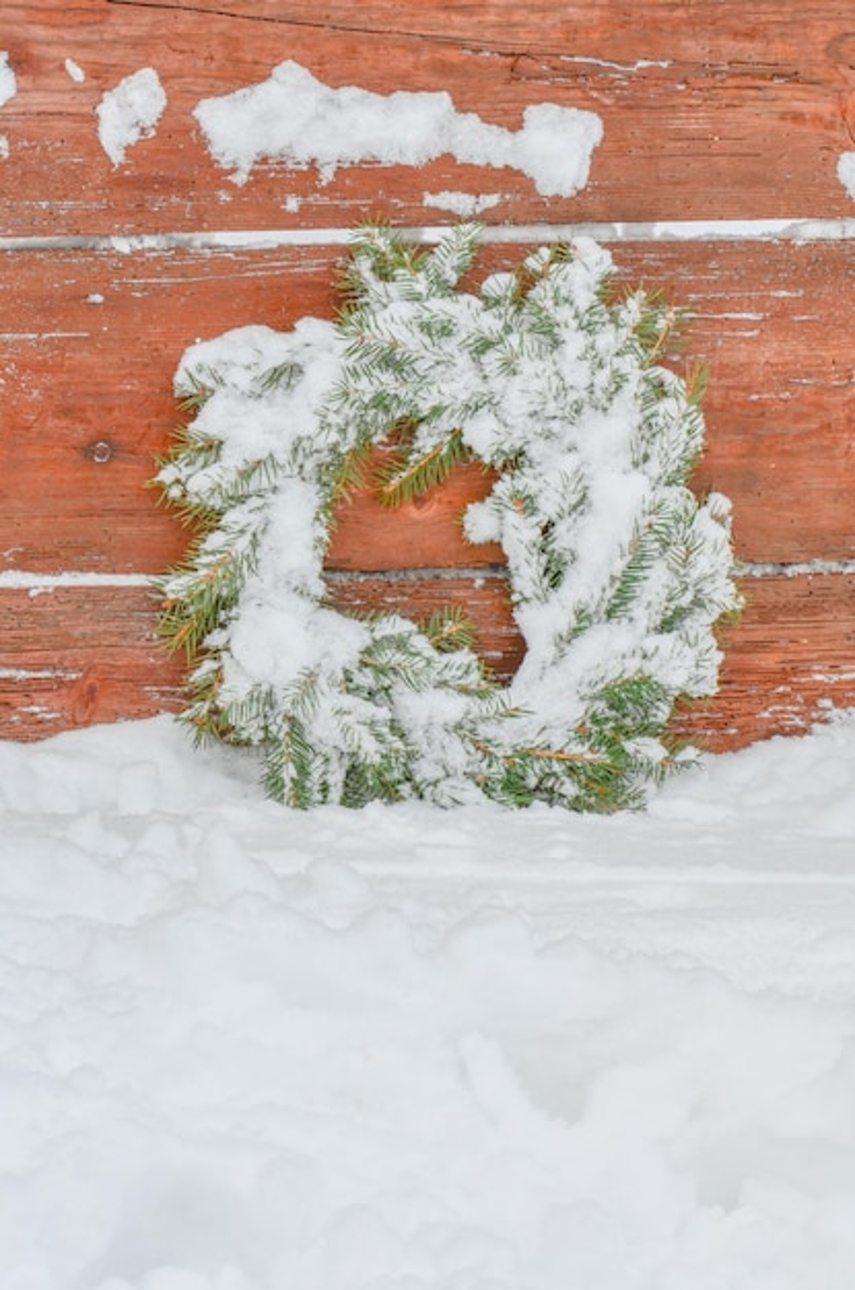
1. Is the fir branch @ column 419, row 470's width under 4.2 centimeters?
yes
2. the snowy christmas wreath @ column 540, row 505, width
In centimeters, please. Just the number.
39.1
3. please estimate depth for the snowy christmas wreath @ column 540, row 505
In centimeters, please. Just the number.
129.4
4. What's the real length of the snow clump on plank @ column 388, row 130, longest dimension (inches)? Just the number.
10.5
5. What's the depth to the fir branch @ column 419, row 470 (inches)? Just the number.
51.3
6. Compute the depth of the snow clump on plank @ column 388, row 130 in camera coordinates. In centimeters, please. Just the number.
127.0
